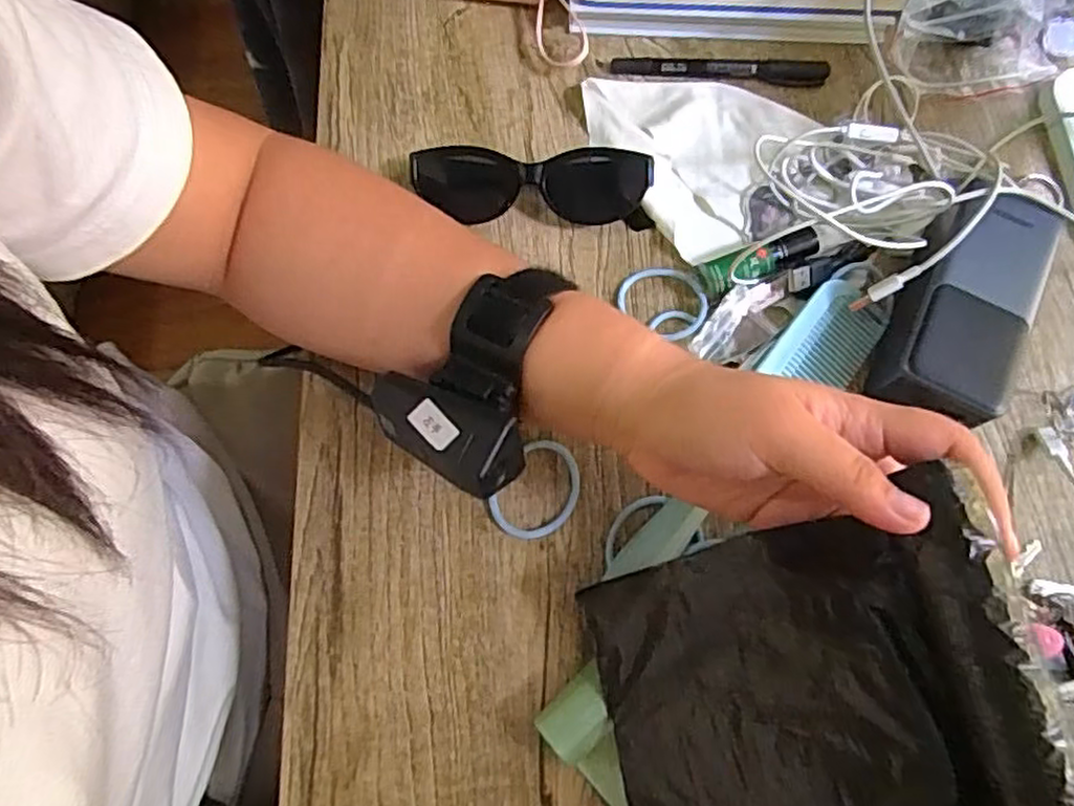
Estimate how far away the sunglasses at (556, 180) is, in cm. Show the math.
Edges: (409, 180), (651, 185)
Actual span parallel to the image plane: about 13.9 cm
Span in the image = sqrt((651 - 409)^2 + (185 - 180)^2) = 242 px
Focal length: about 710 px
Depth = focal length * actual span / span in the image = 710 * 13.9 / 242 = 40.8 cm
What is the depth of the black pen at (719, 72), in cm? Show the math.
Edges: (608, 65), (829, 75)
Actual span parallel to the image plane: about 14.2 cm
Span in the image = sqrt((829 - 608)^2 + (75 - 65)^2) = 221 px
Depth = focal length * actual span / span in the image = 710 * 14.2 / 221 = 45.6 cm
